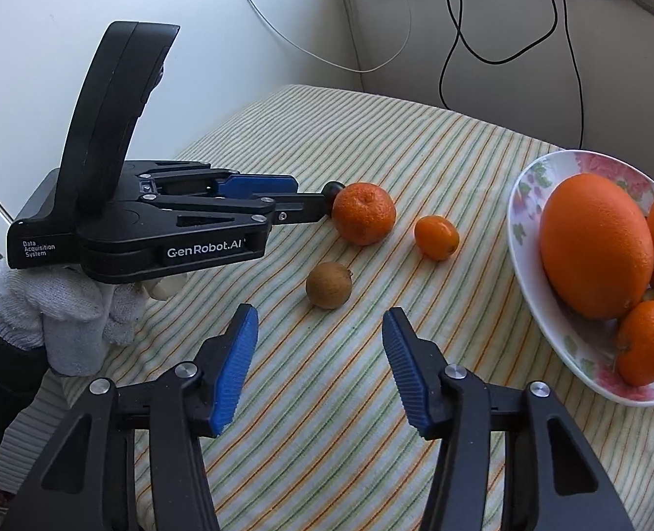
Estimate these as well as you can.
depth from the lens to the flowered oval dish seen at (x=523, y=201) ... 14.5 cm
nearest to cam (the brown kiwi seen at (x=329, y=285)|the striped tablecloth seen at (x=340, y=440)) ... the striped tablecloth
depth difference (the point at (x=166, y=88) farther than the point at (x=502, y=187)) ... 9.1 cm
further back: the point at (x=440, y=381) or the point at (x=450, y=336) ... the point at (x=450, y=336)
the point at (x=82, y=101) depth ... 6.7 cm
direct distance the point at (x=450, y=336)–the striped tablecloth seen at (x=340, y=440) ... 7.6 cm
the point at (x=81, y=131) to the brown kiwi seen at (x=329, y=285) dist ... 13.5 cm
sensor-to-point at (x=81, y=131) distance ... 7.3 cm
